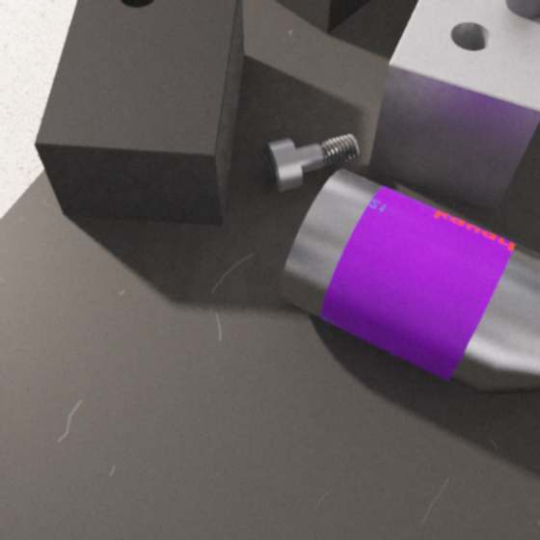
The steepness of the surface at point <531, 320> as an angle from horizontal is 35 deg.
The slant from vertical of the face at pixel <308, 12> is 0 deg.
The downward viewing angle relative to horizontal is 61 deg.
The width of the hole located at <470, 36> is 14 millimetres.
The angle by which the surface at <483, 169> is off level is 90 deg.
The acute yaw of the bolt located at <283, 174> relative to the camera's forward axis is 71 deg.
